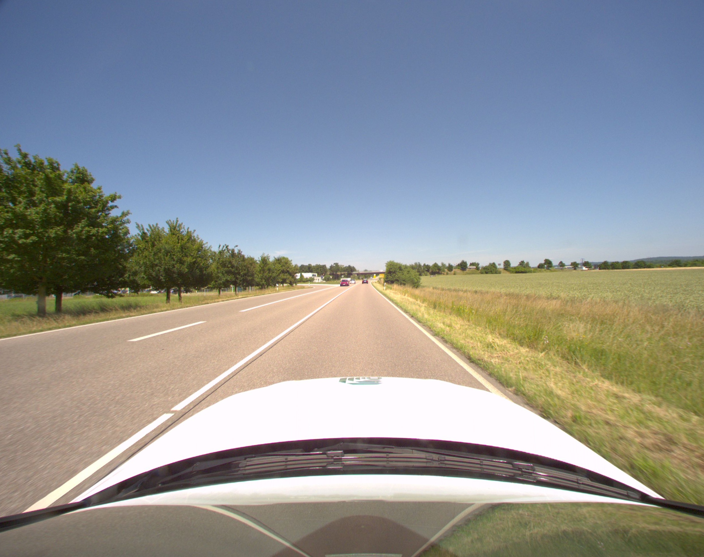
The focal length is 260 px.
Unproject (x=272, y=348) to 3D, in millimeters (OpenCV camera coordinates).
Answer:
(-1879, 1562, 5823)

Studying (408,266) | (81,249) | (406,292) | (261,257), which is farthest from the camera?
(408,266)

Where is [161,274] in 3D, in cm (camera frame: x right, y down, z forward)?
(-1513, -19, 2034)

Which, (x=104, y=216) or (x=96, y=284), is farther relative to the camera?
(x=96, y=284)

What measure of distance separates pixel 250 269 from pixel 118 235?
18.6 meters

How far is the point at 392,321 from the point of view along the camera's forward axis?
9.21 metres

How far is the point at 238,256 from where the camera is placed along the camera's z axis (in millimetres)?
33211

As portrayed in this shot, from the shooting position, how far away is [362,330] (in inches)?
307

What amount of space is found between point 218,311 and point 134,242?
8245 mm

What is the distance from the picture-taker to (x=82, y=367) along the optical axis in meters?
4.72

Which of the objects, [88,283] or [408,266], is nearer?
[88,283]

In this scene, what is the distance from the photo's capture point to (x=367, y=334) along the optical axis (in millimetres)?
7153

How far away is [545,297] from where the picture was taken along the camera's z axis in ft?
57.2

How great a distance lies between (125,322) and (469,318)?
13.1 m

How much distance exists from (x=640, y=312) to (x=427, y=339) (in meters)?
9.62

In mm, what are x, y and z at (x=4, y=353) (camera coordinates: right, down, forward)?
(-7602, 1626, 5675)

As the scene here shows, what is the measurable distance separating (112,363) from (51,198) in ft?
38.9

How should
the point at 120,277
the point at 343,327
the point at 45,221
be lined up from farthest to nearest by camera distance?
the point at 120,277, the point at 45,221, the point at 343,327

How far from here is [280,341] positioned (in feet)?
21.1

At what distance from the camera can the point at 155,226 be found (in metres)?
22.4

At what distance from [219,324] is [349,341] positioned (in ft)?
17.7

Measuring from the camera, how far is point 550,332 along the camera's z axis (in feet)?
23.6

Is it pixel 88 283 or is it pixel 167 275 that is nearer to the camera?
pixel 88 283
